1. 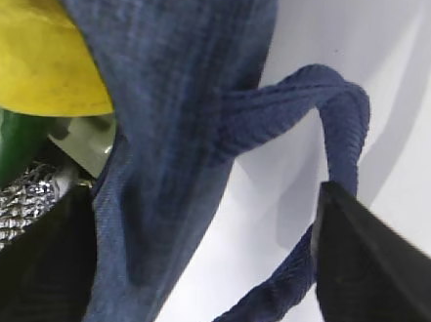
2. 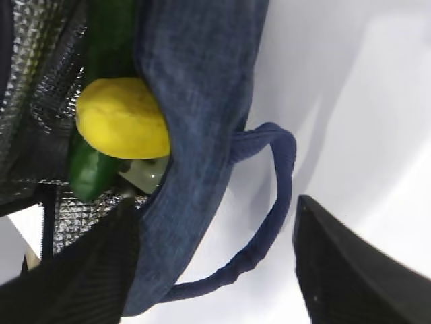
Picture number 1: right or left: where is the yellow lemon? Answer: left
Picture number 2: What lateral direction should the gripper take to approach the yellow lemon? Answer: left
